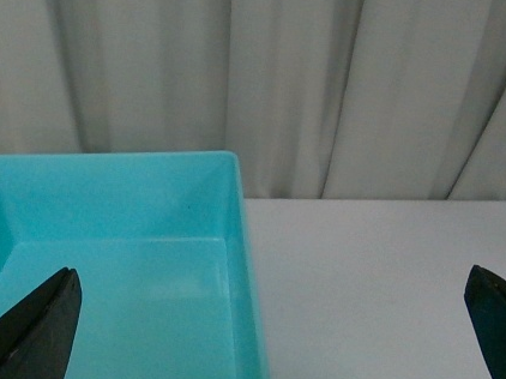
**How far must you still advance to be level with the turquoise plastic box at (240,236), in centimeters?**
Approximately 22.1 cm.

